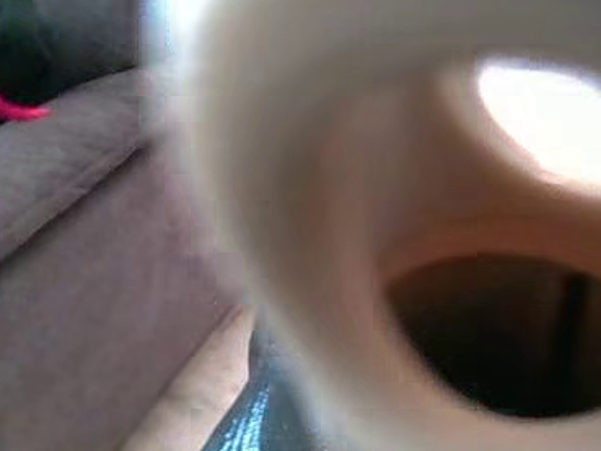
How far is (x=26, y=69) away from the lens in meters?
0.903

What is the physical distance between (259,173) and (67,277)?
2.712 ft

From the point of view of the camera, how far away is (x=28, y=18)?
0.898 m

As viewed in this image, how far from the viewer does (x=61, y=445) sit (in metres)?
0.846

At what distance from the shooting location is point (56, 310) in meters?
0.813

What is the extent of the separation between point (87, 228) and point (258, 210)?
0.846 m

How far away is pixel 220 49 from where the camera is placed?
0.163ft

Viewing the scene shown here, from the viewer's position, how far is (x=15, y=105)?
0.900 meters

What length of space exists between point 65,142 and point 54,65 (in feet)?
0.514

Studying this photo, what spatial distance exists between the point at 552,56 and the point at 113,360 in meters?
0.931

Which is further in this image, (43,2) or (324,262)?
(43,2)

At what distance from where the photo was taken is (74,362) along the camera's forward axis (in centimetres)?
84.7

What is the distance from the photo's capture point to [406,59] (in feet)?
0.168

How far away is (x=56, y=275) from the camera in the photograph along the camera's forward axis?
2.660 feet

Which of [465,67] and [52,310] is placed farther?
[52,310]

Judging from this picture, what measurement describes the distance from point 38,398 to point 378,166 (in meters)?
0.833

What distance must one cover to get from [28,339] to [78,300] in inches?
3.37

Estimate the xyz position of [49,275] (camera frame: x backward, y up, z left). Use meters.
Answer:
(-0.803, -0.061, 0.291)

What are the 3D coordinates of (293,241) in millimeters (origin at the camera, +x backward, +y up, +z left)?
(-51, -1, 0)

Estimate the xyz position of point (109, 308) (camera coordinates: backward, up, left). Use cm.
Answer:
(-89.9, -11.1, 25.0)

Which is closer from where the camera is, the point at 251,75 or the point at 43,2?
the point at 251,75
